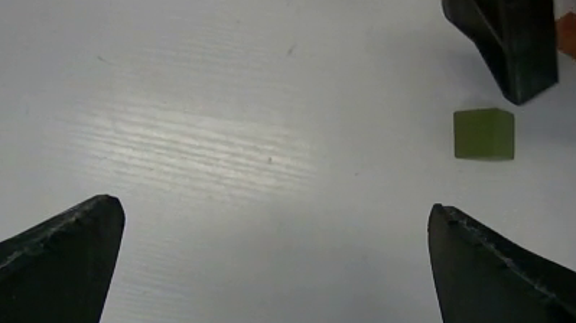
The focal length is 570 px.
With the gripper opened to 70 mm, will the green block fit between the fingers? (Y/N)
Y
Depth to the green block, please.
340 mm
